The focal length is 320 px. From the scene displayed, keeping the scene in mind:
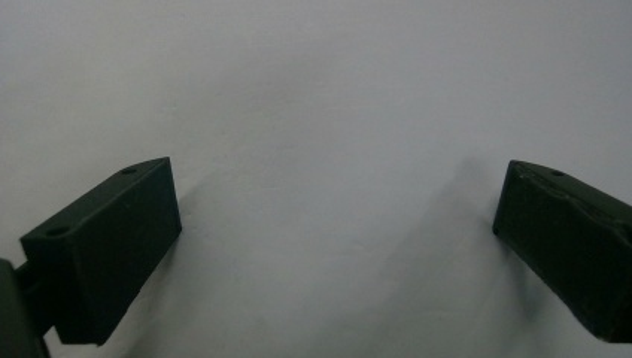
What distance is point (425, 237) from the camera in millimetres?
96

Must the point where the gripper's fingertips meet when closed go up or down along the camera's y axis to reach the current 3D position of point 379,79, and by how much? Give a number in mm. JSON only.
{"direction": "up", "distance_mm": 39}

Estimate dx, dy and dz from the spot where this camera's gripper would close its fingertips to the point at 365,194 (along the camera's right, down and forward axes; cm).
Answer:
(0.6, 0.3, -1.0)

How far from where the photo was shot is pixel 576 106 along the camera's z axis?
4.63 inches

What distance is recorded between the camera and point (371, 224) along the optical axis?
0.098m

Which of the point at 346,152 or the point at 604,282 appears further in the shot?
the point at 346,152

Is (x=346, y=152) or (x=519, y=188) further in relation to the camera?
(x=346, y=152)

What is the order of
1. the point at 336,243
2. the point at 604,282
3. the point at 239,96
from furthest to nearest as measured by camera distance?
the point at 239,96 > the point at 336,243 > the point at 604,282

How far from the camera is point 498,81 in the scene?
0.398 feet

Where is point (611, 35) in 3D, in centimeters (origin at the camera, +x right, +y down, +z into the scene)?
(12.1, -5.9, 13.2)

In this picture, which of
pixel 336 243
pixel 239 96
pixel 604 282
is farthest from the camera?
pixel 239 96

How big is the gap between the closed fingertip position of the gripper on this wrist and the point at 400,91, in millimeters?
40

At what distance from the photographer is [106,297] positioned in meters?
0.060

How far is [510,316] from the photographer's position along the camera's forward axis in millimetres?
88

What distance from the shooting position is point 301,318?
0.087m

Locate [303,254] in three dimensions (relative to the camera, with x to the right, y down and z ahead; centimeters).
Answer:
(-0.4, 2.2, 9.4)

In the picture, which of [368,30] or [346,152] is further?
[368,30]

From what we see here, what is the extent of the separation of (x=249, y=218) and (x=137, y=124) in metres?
0.053

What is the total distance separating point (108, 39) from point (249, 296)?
0.113 m

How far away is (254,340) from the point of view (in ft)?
0.277

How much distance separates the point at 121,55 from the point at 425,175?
120 mm

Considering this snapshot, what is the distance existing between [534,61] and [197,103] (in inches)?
5.10

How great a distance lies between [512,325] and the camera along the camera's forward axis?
0.285 ft

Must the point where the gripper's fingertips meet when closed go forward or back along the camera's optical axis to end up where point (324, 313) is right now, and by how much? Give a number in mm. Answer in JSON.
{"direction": "back", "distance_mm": 24}

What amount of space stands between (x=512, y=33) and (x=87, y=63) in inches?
6.57

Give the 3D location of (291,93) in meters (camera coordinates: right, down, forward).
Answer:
(-0.009, -0.031, 0.117)
